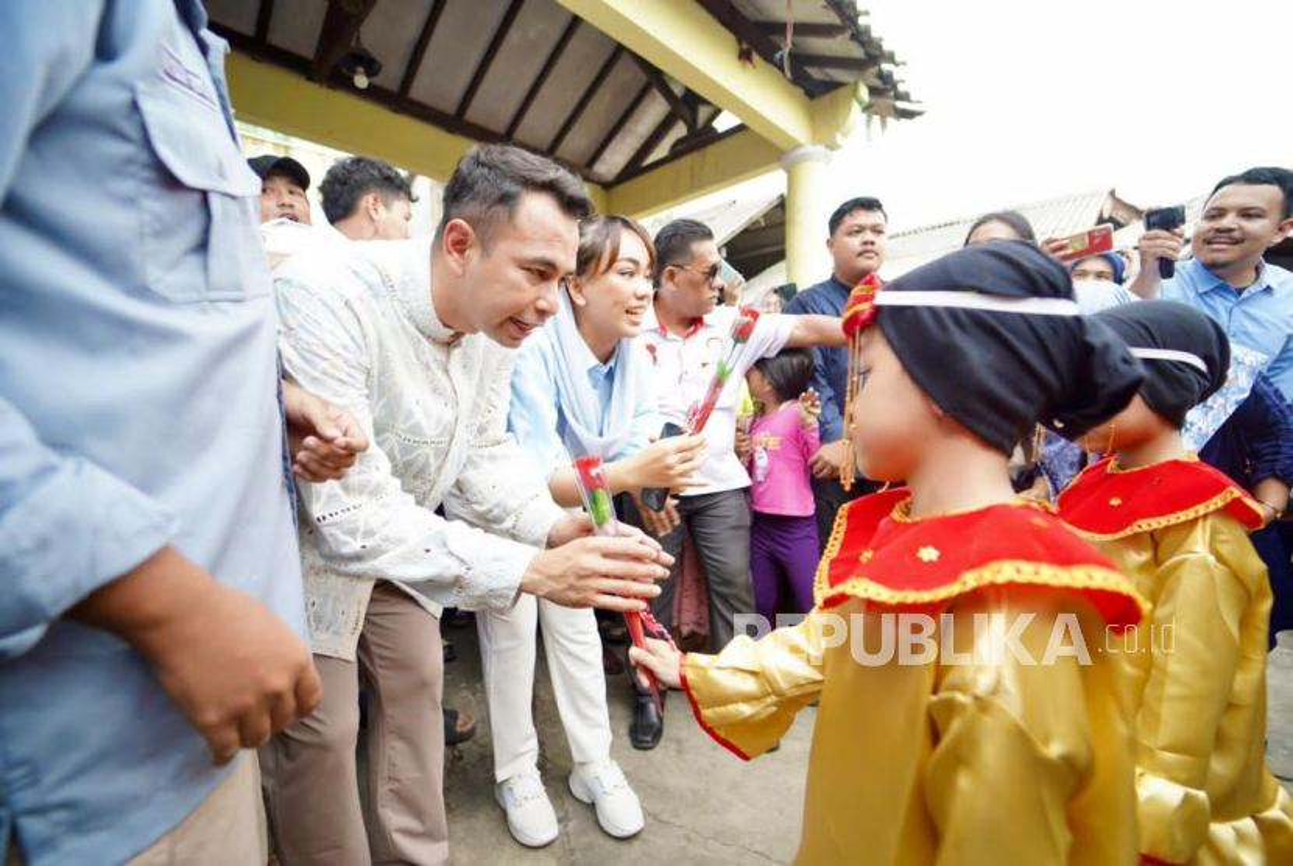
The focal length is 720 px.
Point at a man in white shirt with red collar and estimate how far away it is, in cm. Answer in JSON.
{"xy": [723, 477], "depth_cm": 203.8}
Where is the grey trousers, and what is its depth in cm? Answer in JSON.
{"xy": [715, 559], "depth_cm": 203.8}
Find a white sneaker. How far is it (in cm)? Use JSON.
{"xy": [608, 798], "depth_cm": 160.8}
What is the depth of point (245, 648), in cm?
69.3
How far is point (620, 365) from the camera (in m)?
1.867
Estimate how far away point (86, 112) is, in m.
0.669
